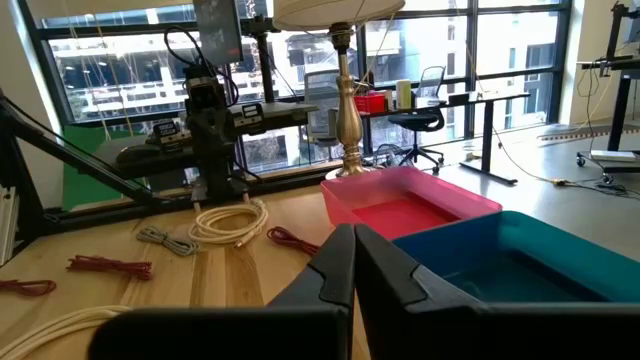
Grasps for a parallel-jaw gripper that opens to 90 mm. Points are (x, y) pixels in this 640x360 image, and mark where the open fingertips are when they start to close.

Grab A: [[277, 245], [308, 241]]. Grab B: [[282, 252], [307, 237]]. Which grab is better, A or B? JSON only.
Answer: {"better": "B", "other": "slips"}

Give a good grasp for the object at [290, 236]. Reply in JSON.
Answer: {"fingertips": [[277, 249], [300, 235]]}

